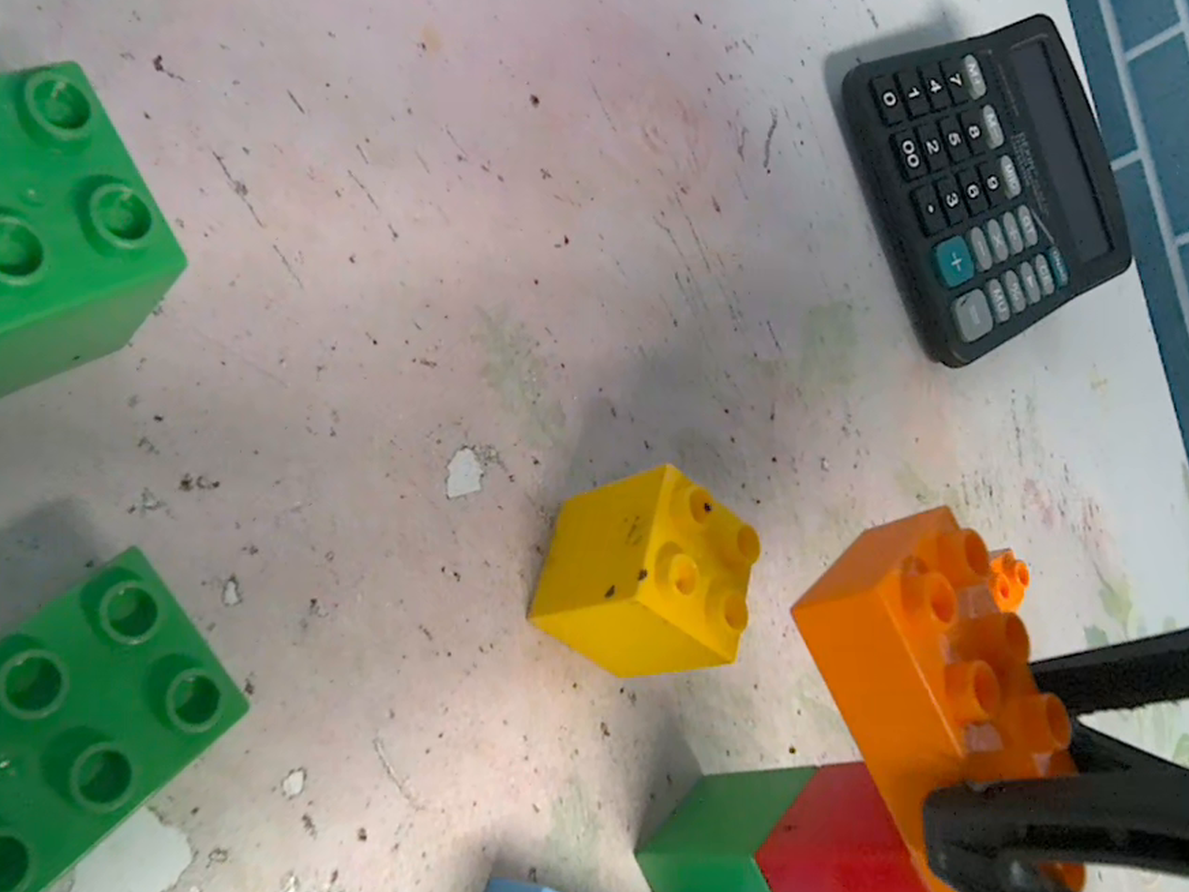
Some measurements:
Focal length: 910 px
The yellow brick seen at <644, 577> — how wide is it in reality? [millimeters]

47 mm.

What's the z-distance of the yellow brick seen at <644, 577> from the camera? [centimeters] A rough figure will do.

19 cm.

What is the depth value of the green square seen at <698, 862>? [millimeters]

206 mm.

